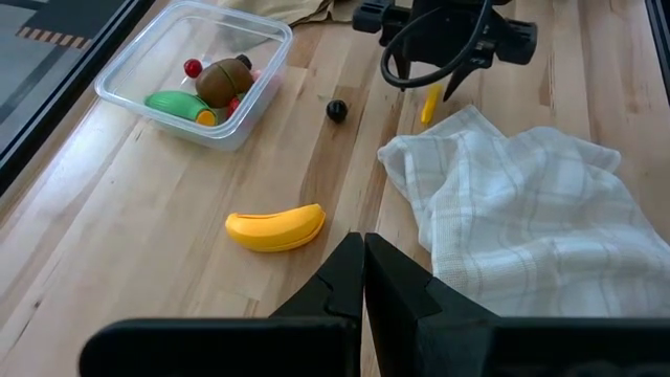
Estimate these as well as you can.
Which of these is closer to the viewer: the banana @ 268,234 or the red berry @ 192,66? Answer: The banana.
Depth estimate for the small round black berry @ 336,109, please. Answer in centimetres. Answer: 39.5cm.
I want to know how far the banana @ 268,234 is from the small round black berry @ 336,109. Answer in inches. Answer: 6.7in.
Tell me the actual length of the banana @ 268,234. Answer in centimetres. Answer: 8.9cm.
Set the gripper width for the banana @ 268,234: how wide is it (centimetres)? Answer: 3.5cm.
